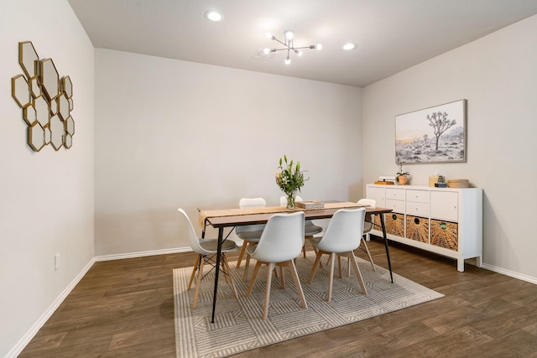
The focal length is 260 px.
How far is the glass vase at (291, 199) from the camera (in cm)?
278.9
